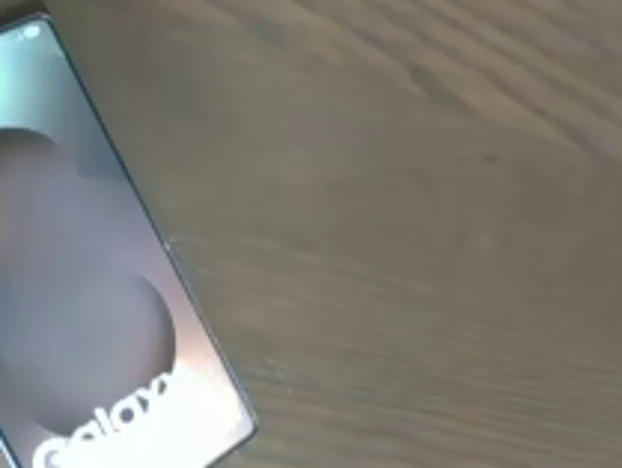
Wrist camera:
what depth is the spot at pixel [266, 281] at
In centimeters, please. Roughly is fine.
Roughly 36cm

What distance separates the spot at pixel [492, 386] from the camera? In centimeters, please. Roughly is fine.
Roughly 41cm

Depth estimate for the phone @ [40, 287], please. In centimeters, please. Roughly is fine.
Roughly 31cm

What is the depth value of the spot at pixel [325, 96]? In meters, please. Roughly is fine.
Roughly 0.38m

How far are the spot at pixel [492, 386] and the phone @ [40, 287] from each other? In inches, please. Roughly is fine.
Roughly 8in

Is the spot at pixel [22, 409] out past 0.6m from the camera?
No

